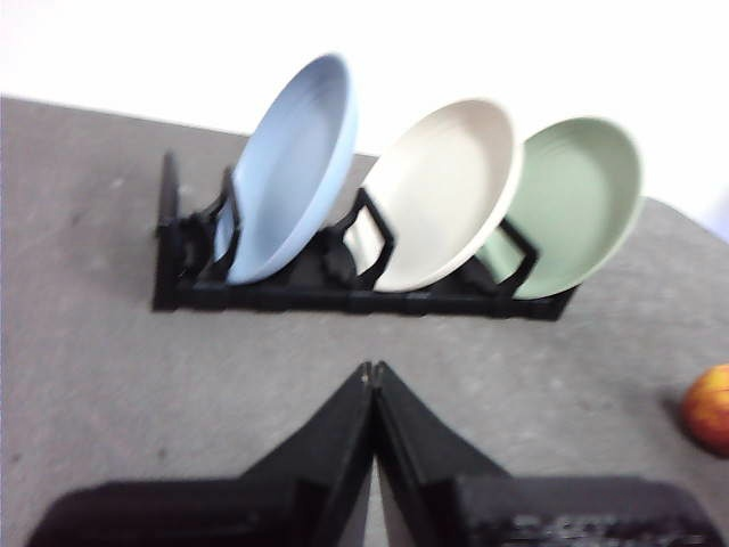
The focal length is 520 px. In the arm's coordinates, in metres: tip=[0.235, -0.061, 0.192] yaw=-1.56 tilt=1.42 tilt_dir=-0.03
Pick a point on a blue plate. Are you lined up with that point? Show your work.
Blue plate: pixel (292, 168)
Where the gripper would land if lowered vertically: below the image
Error right in the image: about -0.054 m
Error up in the image: about 0.341 m
Image right, in the arm's axes = (cos(yaw), sin(yaw)) = (cos(-1.56), sin(-1.56)) = (0.011, -1.000)
Image up, in the arm's axes = (-sin(yaw), cos(yaw)) = (1.000, 0.011)
Move = error right * image right + error up * image up = -0.054 * (0.011, -1.000) + 0.341 * (1.000, 0.011) = (0.340, 0.058) m
Goal = tip + move = (0.235, -0.061) + (0.340, 0.058) = (0.575, -0.003) m
Length of the move = sqrt(0.340^2 + 0.058^2) = 0.345 m
Lined up (within 0.02 m)? 0.345 >= 0.02, so no
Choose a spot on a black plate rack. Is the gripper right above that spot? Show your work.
Black plate rack: pixel (320, 279)
Where the gripper would land if lowered vertically: below the image
Error right in the image: about -0.006 m
Error up in the image: about 0.320 m
Image right, in the arm's axes = (cos(yaw), sin(yaw)) = (cos(-1.56), sin(-1.56)) = (0.011, -1.000)
Image up, in the arm's axes = (-sin(yaw), cos(yaw)) = (1.000, 0.011)
Move = error right * image right + error up * image up = -0.006 * (0.011, -1.000) + 0.320 * (1.000, 0.011) = (0.320, 0.010) m
Goal = tip + move = (0.235, -0.061) + (0.320, 0.010) = (0.555, -0.051) m
Length of the move = sqrt(0.320^2 + 0.010^2) = 0.320 m
Lined up (within 0.02 m)? 0.320 >= 0.02, so no
